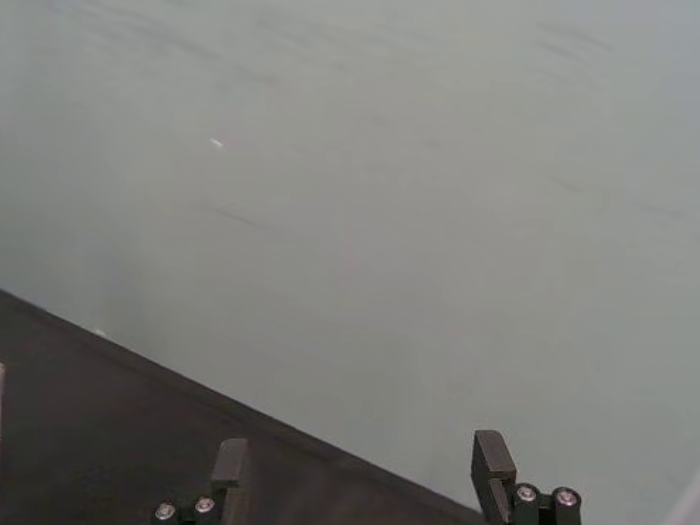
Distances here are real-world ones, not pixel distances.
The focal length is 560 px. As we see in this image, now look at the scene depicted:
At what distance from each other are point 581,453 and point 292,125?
0.54 m

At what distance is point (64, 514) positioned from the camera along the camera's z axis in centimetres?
25.6

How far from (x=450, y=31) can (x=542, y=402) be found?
17.74 inches

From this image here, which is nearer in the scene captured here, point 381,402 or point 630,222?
point 630,222

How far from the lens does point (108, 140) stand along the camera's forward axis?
757mm

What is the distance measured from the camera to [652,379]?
2.095 feet

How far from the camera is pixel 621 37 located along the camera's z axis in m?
0.54

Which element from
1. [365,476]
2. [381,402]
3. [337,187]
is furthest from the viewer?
[381,402]

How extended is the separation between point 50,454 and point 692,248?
0.60 meters

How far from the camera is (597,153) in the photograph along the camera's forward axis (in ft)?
1.91

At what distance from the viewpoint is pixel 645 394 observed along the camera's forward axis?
0.65m

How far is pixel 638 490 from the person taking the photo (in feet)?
2.27

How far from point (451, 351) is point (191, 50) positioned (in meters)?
0.50

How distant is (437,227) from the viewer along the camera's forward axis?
661 millimetres

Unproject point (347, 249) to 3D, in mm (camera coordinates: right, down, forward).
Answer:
(-4, -16, 706)

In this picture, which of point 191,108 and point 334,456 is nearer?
point 334,456

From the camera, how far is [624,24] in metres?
0.54

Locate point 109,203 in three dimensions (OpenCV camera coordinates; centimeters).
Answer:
(-34.4, -8.5, 78.7)

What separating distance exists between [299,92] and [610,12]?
1.110 ft

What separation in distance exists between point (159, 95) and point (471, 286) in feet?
1.53

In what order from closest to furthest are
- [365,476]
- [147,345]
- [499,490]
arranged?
[499,490], [365,476], [147,345]

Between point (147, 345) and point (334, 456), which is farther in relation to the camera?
point (147, 345)

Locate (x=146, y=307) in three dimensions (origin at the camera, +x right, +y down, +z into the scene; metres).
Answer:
(-0.306, 0.068, 0.829)
